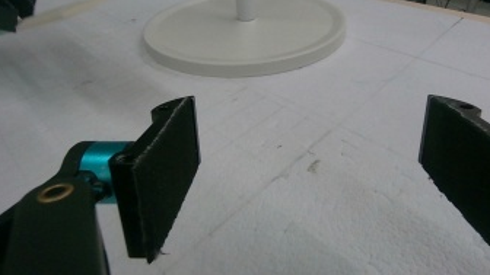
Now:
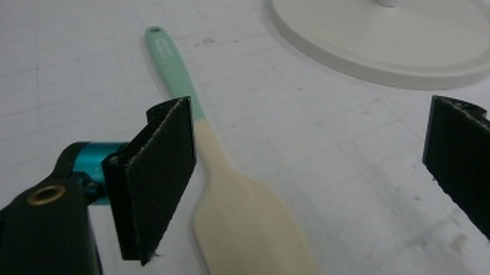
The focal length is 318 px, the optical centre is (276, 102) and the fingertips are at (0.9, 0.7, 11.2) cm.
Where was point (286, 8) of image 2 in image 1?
[159, 40]
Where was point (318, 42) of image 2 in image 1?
[188, 58]
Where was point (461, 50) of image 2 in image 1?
[309, 36]
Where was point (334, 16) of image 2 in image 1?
[202, 37]
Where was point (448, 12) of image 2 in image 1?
[299, 14]
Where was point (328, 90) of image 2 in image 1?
[202, 92]
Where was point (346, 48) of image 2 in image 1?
[213, 57]
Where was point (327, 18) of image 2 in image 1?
[196, 39]
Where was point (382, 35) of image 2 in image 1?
[244, 41]
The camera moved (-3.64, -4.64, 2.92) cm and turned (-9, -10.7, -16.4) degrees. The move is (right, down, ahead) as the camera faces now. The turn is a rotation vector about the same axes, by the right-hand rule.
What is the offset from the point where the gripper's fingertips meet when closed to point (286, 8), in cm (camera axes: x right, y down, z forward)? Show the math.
Match in image 1: (159, 40)
Lens distortion: small
Without the rotation = (159, 40) rotated by (9, 10.7, 16.4) degrees = (247, -32)
Parallax in y = -32 - 8 = -40 px
Pixels from centre = -32 - 102 = -134 px
Depth = (focal length × move down - pixels from centre × move ahead) / parallax = (318 × (-4.64) - (-134) × 2.92) / (-40) = (-1475.52 - (-391.28)) / (-40) = -1084.24 / (-40) = 27.1 cm
Right of the camera = (x - centre x) × depth / focal length = (286 - 276) × 27.1 / 318 = 0.9 cm
Down from the camera = (y - centre y) × depth / focal length = (8 - 102) × 27.1 / 318 = -8.0 cm
Offset = (right, down, depth) - fingertips = (0.9, -8.0, 27.1) - (0.9, 0.7, 11.2) = (0.0, -8.7, 15.9) cm
Between the fingers? no
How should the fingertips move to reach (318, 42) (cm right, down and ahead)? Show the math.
Match in image 1: (188, 58)
Lens distortion: small
Without the rotation = (188, 58) rotated by (9, 10.7, 16.4) degrees = (270, -7)
Parallax in y = -7 - 42 = -49 px
Pixels from centre = -7 - 102 = -109 px
Depth = (focal length × move down - pixels from centre × move ahead) / parallax = (318 × (-4.64) - (-109) × 2.92) / (-49) = (-1475.52 - (-318.28)) / (-49) = -1157.24 / (-49) = 23.6 cm
Right of the camera = (x - centre x) × depth / focal length = (318 - 276) × 23.6 / 318 = 3.1 cm
Down from the camera = (y - centre y) × depth / focal length = (42 - 102) × 23.6 / 318 = -4.5 cm
Offset = (right, down, depth) - fingertips = (3.1, -4.5, 23.6) - (0.9, 0.7, 11.2) = (2.2, -5.2, 12.4) cm
Between the fingers? no
